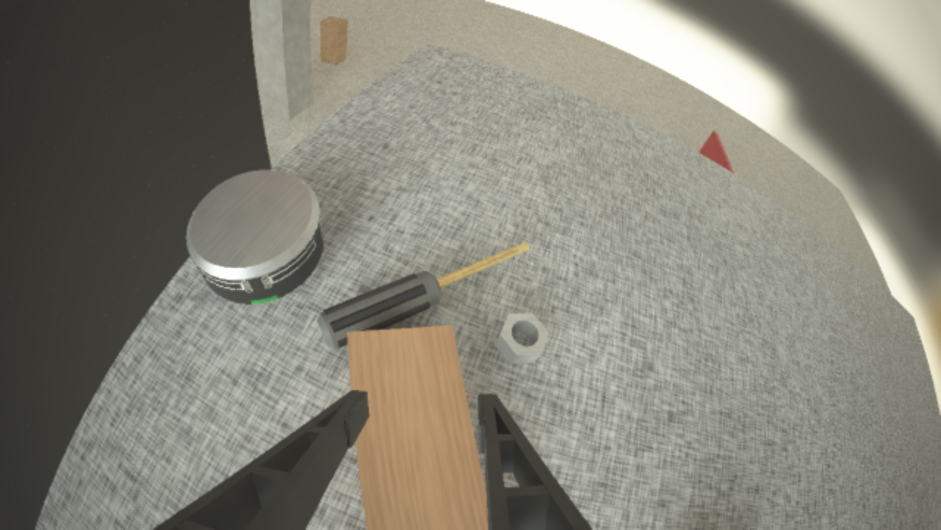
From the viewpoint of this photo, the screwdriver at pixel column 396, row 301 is 19.4 centimeters away.
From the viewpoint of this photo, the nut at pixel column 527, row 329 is 21.8 centimeters away.
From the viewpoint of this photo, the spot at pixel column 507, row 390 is 20.0 centimeters away.
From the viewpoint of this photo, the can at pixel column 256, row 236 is 18.3 centimeters away.
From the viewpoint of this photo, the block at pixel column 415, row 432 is 14.8 centimeters away.
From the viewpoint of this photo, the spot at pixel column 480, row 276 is 24.2 centimeters away.
